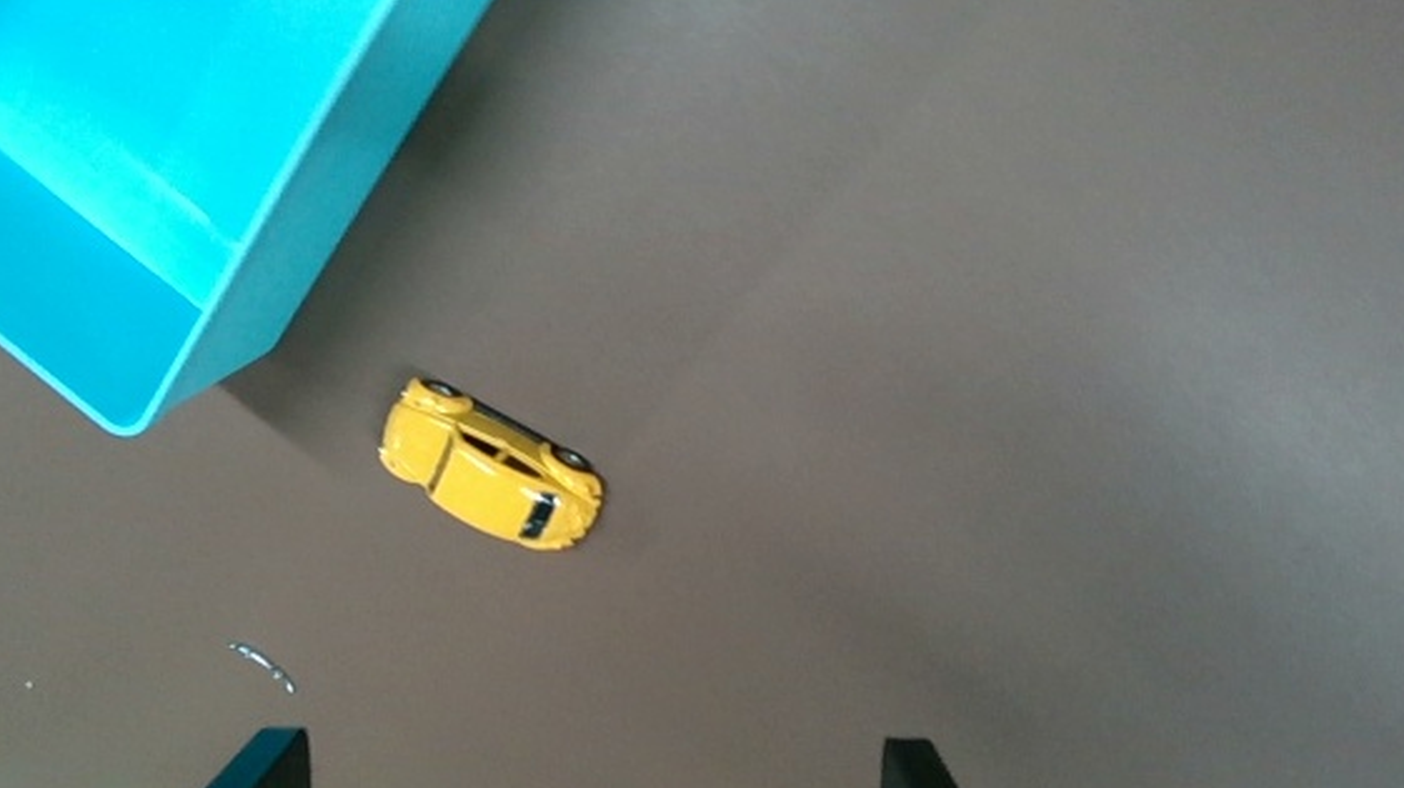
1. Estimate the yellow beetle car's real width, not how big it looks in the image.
50 millimeters
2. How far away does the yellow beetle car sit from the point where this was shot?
430 millimeters
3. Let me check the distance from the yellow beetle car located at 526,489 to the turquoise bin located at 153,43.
264 millimeters
